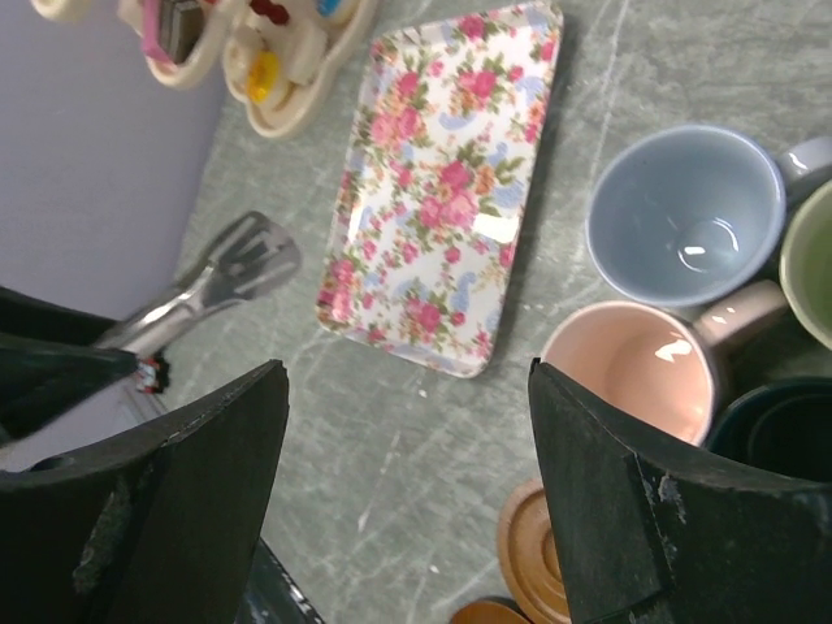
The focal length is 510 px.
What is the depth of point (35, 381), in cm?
30.4
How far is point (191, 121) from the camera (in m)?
0.75
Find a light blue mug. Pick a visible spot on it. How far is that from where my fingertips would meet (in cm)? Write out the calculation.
Where the fingertips would meet: at (407, 372), depth ≈ 14.9 cm
Light blue mug: at (685, 220), depth ≈ 28.8 cm
Ahead = object depth − fingertip depth = 28.8 − 14.9 = 13.9 cm
Right of the fingertips ≈ 15.3 cm
Down from the fingertips ≈ -6.9 cm
Total distance = √(ahead² + right² + down²) = √(13.9² + 15.3² + (-6.9)²) = 21.8 cm
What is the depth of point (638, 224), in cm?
27.4
